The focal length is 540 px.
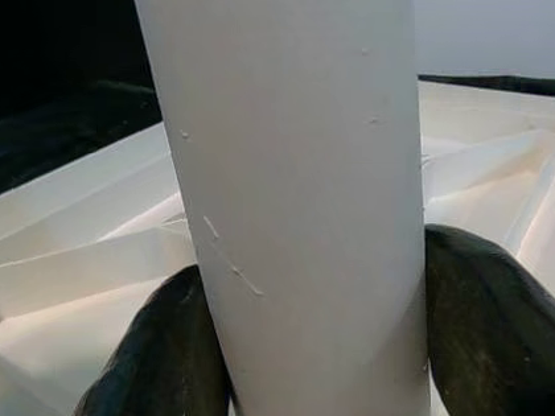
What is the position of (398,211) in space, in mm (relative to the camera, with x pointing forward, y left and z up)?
(73, -16, 0)

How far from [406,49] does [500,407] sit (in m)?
0.046

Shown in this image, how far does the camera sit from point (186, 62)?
66 millimetres

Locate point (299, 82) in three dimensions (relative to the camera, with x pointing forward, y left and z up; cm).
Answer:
(6.3, -0.2, 1.5)

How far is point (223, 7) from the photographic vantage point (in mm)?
61

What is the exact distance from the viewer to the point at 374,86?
0.218 ft

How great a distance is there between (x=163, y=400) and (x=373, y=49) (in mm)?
49

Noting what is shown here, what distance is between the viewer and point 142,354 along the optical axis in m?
0.067

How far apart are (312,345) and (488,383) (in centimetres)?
2.3

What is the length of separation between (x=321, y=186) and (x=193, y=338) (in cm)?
2.8

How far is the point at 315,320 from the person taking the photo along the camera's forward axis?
0.073 m

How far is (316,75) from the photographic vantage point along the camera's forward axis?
0.063 m

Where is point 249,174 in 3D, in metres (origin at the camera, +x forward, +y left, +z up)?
(0.067, 0.004, 0.004)

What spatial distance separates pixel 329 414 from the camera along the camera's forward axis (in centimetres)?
7.9

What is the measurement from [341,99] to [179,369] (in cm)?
3.9

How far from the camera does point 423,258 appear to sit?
0.081m

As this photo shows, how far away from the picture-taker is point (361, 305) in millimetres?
74
